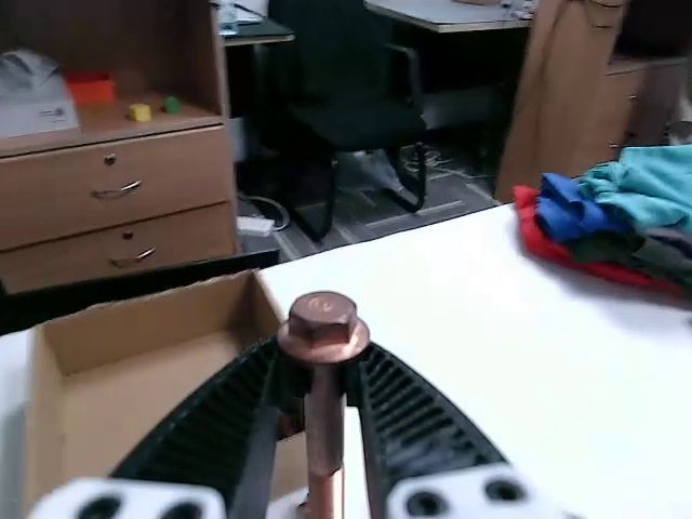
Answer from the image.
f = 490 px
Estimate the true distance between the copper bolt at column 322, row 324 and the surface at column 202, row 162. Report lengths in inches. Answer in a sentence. A straight line from the copper bolt at column 322, row 324 to the surface at column 202, row 162 would be 46 inches long.
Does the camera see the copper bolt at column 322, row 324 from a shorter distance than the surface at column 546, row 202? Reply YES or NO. YES
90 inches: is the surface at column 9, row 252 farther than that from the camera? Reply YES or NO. NO
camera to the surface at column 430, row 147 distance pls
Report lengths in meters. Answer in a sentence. The surface at column 430, row 147 has a depth from the camera of 3.12 meters.
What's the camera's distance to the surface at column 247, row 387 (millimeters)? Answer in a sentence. Seen from the camera, the surface at column 247, row 387 lies at a depth of 105 millimeters.
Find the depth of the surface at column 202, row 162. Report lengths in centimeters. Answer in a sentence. The camera is separated from the surface at column 202, row 162 by 120 centimeters.
